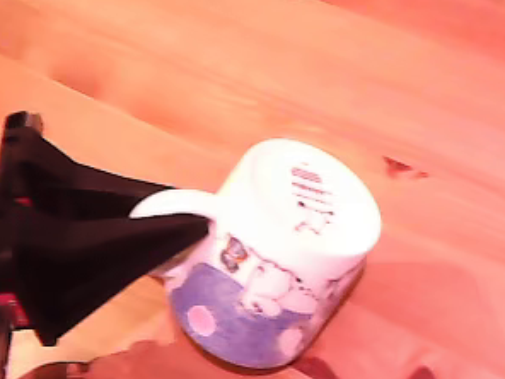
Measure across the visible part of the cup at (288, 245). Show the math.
True size: about 10.6 cm
Opposite edges: (171, 302), (375, 204)
Size in pixels = sqrt((375 - 171)^2 + (302 - 204)^2) = 226 px
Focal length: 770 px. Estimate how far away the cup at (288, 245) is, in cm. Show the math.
Distance = focal length * true size / size in pixels = 770 * 10.6 / 226 = 36.1 cm
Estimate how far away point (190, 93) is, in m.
0.504
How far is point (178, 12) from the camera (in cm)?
54.1
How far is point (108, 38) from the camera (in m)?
0.537
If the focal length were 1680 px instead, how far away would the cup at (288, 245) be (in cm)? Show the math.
Distance = focal length * true size / size in pixels = 1680 * 10.6 / 226 = 78.8 cm
